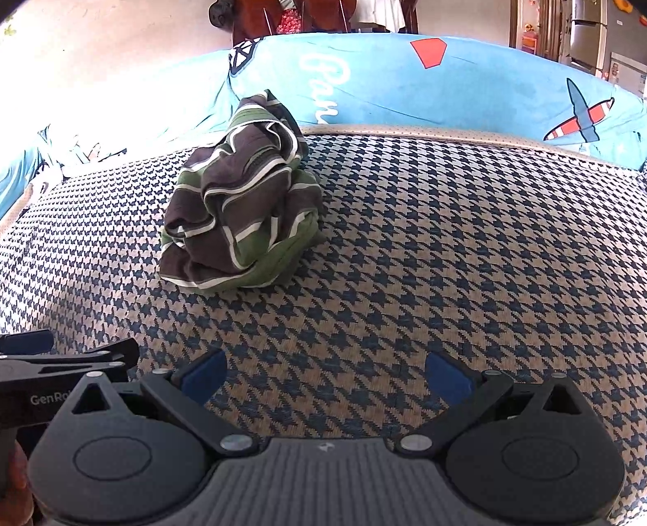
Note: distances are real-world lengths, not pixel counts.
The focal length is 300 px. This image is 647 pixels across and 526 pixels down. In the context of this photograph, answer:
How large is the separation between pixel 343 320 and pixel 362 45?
0.46 metres

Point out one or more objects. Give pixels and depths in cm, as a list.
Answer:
- backrest (466,90): 42.7 cm
- cover (446,241): 30.0 cm

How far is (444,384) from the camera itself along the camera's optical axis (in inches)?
4.36

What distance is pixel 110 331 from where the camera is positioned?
26.8 cm

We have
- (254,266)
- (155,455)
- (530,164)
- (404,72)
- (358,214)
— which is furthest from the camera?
(404,72)

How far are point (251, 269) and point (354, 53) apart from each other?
1.398 ft

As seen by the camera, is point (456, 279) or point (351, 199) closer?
point (456, 279)

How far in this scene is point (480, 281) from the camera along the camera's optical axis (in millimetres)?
262

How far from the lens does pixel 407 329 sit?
0.776 ft

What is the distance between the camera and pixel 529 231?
294 millimetres

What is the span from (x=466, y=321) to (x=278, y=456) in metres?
0.22

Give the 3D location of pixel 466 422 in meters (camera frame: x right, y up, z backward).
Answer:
(0.035, -0.039, -0.061)

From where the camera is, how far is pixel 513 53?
37.1cm

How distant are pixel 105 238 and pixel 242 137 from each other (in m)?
0.30

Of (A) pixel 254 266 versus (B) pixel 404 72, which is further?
(B) pixel 404 72

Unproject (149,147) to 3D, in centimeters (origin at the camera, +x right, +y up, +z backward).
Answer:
(-40.3, 27.4, -59.2)

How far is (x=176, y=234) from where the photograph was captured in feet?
0.86

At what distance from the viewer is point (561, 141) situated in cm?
41.2
